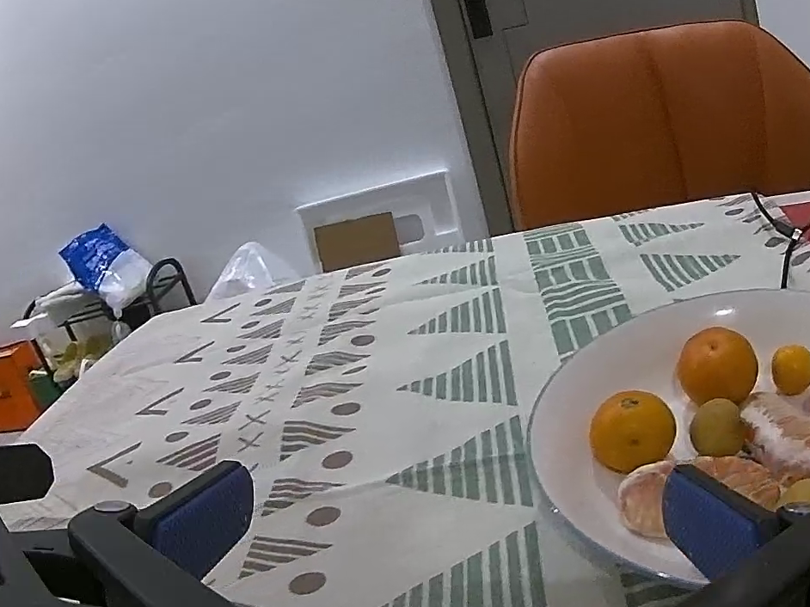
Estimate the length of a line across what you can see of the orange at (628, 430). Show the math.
True size ≈ 3.9 cm
Opposite edges: (590, 445), (672, 414)
Apparent size = √((672 − 590)² + (445 − 414)²) = 88 px
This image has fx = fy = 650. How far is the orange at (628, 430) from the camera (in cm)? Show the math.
Depth = focal length × true size / apparent size = 650 × 3.9 / 88 = 28.8 cm
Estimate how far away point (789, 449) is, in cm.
24.2
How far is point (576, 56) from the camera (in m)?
0.808
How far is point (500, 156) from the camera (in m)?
1.766
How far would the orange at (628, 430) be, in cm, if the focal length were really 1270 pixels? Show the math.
Depth = focal length × true size / apparent size = 1270 × 3.9 / 88 = 56.3 cm
